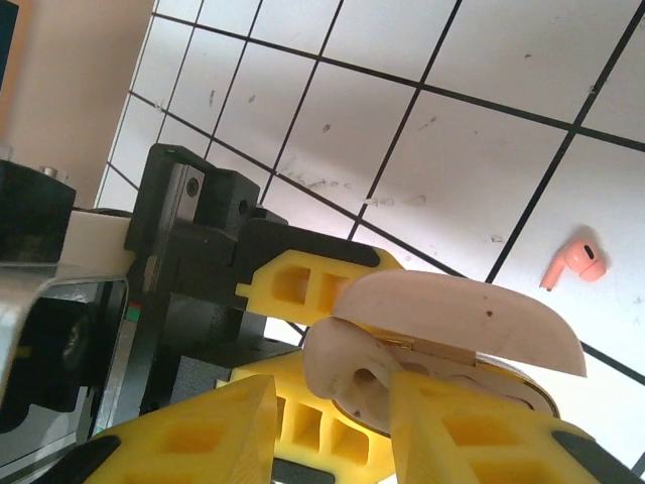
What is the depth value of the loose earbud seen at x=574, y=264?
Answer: I'd estimate 19.8 centimetres.
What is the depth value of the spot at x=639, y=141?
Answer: I'd estimate 19.4 centimetres.
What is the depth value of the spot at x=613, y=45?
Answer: I'd estimate 20.3 centimetres.
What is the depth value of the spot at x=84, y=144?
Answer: I'd estimate 57.5 centimetres.
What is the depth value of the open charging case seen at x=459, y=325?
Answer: I'd estimate 7.8 centimetres.
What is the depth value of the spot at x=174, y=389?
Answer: I'd estimate 11.0 centimetres.
